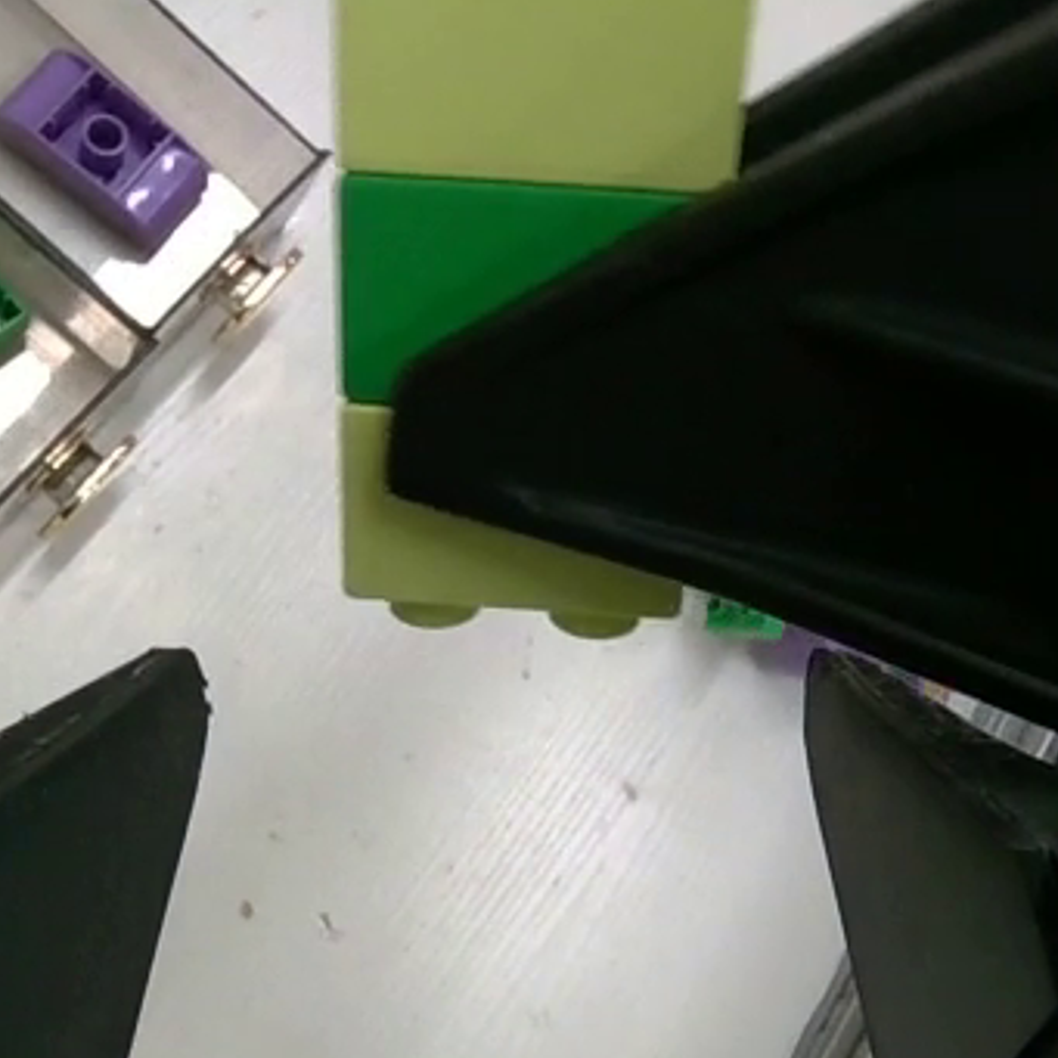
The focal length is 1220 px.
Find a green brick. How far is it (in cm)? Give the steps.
Position in the image: (516, 48)
Edges: (335, 38), (747, 64)
Size in the image = √((747 − 335)² + (64 − 38)²) = 413 px
True size ≈ 3.1 cm
Distance from the camera = focal length × true size / size in the image = 1220 × 3.1 / 413 = 9.2 cm
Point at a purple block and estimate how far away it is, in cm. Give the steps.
Position in the image: (76, 122)
Edges: (68, 190), (140, 101)
Size in the image = √((140 − 68)² + (190 − 101)²) = 114 px
True size ≈ 3.7 cm
Distance from the camera = focal length × true size / size in the image = 1220 × 3.7 / 114 = 39.6 cm
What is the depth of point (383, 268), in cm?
10.0
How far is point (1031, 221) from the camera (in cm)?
8.7
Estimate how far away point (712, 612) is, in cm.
44.5
